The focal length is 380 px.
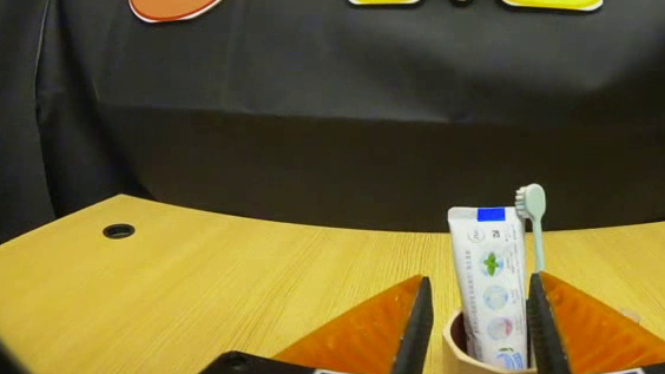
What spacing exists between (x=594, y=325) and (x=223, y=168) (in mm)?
520

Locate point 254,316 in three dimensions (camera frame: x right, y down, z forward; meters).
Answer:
(-0.079, 0.128, 0.316)

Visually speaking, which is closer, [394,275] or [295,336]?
[295,336]

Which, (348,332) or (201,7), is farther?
(201,7)

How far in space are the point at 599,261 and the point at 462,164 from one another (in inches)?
8.49

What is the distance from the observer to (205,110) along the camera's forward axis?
52.9cm

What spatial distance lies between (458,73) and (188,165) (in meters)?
0.426

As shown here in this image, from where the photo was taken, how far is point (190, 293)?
0.350 meters

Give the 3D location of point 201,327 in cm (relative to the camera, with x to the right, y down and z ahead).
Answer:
(-12.7, 13.7, 29.8)

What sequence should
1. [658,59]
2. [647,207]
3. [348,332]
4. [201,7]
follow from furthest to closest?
[201,7] → [647,207] → [658,59] → [348,332]

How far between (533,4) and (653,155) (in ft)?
0.966

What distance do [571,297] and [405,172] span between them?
14.51 inches

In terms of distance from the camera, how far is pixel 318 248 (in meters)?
0.446

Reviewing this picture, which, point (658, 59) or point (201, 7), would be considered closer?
point (658, 59)

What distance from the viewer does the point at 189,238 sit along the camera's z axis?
1.537 ft

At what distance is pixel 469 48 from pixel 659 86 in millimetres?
271

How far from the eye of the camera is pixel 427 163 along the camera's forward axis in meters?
0.462

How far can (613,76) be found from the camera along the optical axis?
0.361 meters

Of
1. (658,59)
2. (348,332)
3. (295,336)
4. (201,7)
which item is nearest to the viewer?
(348,332)

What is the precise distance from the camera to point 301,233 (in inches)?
19.28

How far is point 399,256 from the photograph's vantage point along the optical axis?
41.9 centimetres

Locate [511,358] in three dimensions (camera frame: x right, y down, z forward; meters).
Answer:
(0.074, 0.097, 0.150)

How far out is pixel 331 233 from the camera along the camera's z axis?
0.490m
